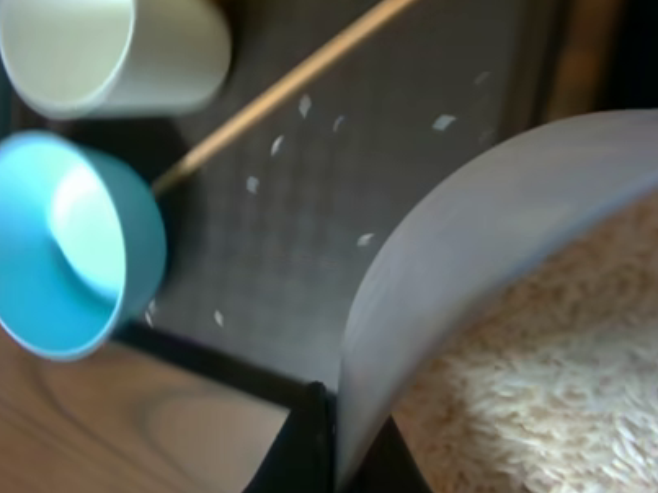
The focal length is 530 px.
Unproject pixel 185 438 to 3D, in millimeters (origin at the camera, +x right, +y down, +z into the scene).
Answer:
(-88, 117, 327)

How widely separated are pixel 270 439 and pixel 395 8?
0.23m

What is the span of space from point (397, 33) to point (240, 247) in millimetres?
136

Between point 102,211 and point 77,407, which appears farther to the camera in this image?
point 77,407

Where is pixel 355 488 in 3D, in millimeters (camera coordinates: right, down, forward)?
(3, 30, 65)

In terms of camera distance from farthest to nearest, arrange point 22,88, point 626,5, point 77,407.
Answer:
1. point 77,407
2. point 22,88
3. point 626,5

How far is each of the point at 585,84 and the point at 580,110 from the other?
0.01 meters

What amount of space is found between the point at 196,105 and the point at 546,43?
0.18 metres

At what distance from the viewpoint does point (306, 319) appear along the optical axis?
0.28 m

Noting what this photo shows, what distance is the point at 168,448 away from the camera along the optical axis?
0.33m

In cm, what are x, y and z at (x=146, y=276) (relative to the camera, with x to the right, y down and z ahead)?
(-9.9, 1.6, 28.7)

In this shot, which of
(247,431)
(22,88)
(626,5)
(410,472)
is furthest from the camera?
(247,431)

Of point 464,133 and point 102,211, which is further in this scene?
point 102,211

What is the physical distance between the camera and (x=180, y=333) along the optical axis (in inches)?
12.40

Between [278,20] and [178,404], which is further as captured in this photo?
[178,404]

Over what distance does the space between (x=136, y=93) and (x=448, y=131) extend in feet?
0.45

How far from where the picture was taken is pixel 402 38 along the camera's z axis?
23.9cm

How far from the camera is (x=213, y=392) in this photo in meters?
0.31

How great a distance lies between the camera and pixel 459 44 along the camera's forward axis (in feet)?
0.75

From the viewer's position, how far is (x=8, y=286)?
1.036ft

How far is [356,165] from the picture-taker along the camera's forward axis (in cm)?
25.7

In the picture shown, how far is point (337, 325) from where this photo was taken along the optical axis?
272mm

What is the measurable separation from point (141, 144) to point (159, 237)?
0.06 metres
